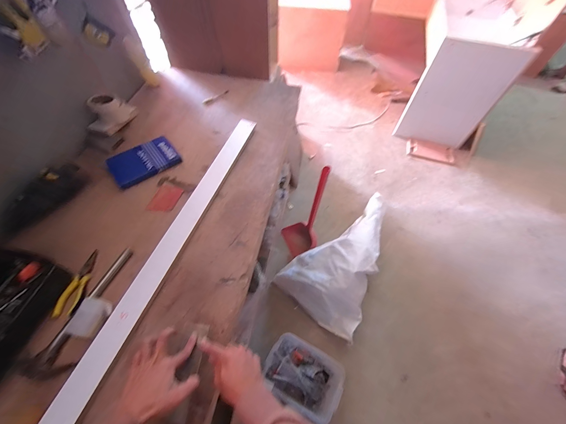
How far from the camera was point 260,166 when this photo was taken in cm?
89.4

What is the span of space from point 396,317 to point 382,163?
124.9cm

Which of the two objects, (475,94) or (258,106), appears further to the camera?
(475,94)

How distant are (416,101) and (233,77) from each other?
5.308 ft

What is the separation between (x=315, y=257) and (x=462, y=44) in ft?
5.778

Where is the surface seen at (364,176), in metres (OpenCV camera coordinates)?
(0.672, -0.289, 2.024)

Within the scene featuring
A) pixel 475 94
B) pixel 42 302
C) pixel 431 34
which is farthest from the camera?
pixel 431 34

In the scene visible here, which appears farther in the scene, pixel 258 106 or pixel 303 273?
pixel 303 273

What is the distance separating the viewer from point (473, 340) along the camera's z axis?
1359 mm

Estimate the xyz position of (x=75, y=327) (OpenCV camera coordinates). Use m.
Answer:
(-0.485, 0.271, 0.574)

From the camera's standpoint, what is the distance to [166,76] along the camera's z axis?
1.183 m

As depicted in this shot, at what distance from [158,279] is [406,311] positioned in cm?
135.5

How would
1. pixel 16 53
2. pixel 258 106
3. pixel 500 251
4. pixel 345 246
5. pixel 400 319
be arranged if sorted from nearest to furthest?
1. pixel 16 53
2. pixel 258 106
3. pixel 345 246
4. pixel 400 319
5. pixel 500 251

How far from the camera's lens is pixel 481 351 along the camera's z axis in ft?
4.403

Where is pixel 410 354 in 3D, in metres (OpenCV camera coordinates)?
(0.689, 0.768, 1.325)

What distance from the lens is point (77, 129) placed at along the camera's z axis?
0.920 meters

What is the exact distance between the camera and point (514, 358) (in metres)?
1.331

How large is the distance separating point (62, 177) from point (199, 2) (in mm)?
878

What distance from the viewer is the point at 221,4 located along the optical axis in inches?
41.02

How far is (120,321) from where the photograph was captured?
1.928 ft

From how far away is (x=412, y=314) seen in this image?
4.585 ft

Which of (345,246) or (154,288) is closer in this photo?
(154,288)

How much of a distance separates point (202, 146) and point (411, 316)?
141.7cm
